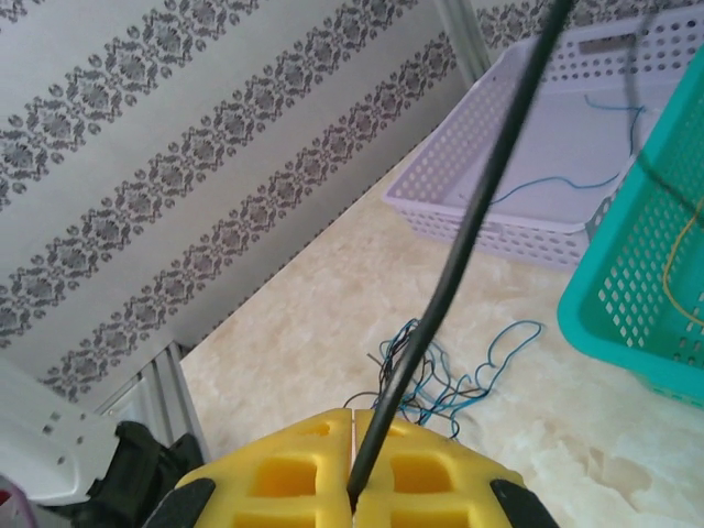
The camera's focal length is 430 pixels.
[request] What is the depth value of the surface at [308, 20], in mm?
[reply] 638 mm
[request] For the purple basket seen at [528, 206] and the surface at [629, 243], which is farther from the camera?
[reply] the purple basket seen at [528, 206]
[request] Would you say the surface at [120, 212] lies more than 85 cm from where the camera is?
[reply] no
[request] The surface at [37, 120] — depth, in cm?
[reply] 52.6 cm
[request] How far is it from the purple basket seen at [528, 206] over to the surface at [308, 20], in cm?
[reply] 42.3 cm
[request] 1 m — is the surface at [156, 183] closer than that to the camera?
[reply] yes
